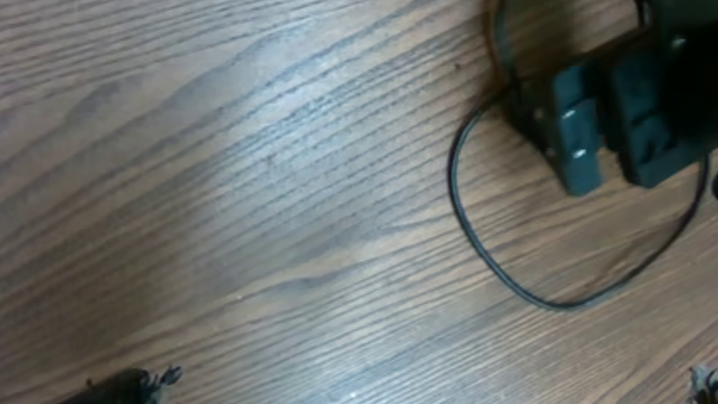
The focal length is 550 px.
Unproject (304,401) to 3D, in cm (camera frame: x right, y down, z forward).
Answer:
(-3.0, 11.3, 31.6)

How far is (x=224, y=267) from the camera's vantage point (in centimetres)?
30.2

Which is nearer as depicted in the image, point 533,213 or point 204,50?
point 204,50

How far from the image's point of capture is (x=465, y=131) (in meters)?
0.324

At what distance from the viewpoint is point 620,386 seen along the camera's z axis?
14.30 inches

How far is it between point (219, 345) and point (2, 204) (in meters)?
0.121

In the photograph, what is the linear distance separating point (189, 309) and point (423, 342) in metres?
0.133

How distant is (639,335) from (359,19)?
281 mm

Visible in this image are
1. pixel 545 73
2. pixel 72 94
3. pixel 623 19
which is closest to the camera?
pixel 545 73

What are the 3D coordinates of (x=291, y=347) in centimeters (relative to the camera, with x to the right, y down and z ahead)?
(-3.6, 8.0, 31.2)

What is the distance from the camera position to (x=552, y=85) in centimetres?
24.7

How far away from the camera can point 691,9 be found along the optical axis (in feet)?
0.729

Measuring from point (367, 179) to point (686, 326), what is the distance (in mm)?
262

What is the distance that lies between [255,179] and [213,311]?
73 millimetres

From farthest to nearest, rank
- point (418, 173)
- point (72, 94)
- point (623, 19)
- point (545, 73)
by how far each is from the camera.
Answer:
point (623, 19) → point (418, 173) → point (72, 94) → point (545, 73)

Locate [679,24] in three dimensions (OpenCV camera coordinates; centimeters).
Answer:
(14.0, -7.8, 22.5)

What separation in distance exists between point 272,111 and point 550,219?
182mm

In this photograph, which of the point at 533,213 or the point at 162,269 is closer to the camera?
the point at 162,269

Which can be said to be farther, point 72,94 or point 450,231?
point 450,231

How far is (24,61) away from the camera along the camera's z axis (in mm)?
276

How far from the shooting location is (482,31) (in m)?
0.322

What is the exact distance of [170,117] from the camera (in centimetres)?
29.1

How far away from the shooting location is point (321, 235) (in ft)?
1.021
